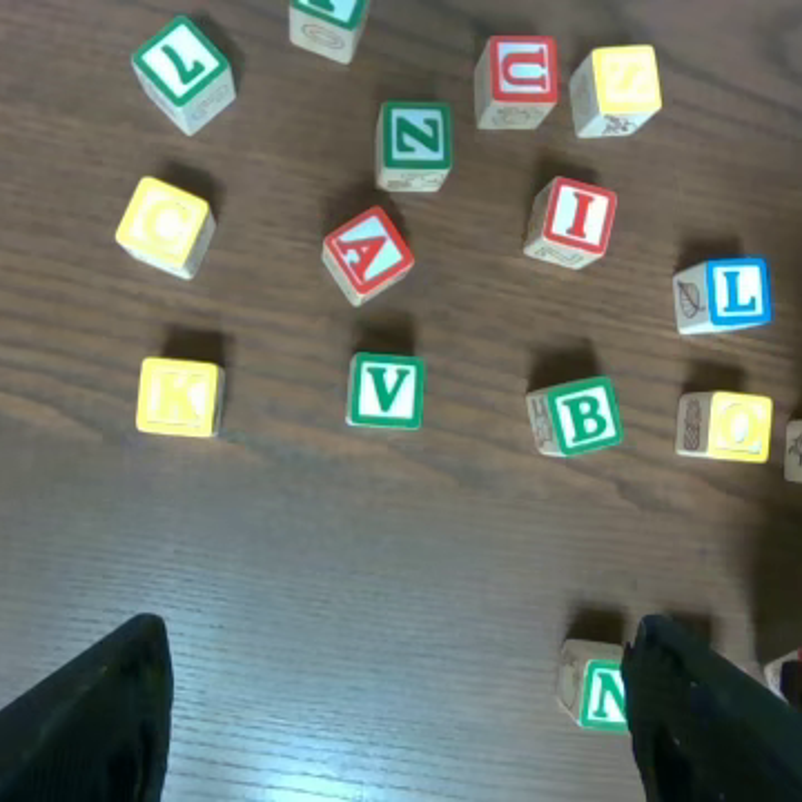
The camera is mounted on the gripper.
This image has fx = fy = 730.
Query: In the image from the wrist camera, what shift lines the gripper up on the wooden block at (181, 65), in centimeters? Digits only. Use signs: + is right and down.
Result: [-9, -7]
Query: so is the green-faced cube at (415, 123) left of the tool tip or what
Result: No.
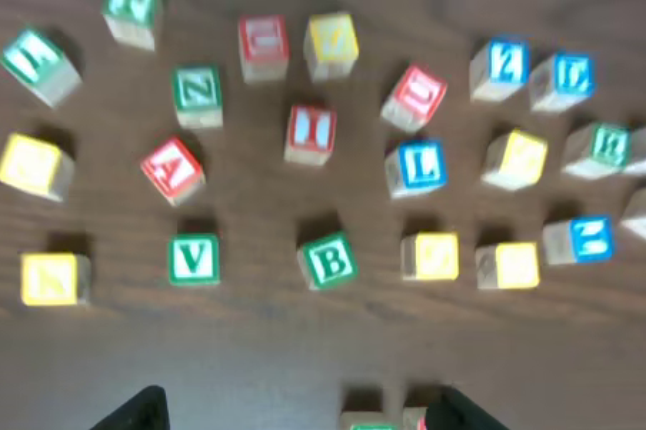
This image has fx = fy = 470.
Query: In the image from the wrist camera, what shift lines the gripper up on the green-faced cube at (32, 57), in centimeters? Digits only. Positive means right and down.
Result: [-16, -5]
Query: so is the wooden block at (55, 272) left of the tool tip or what
Result: Yes.
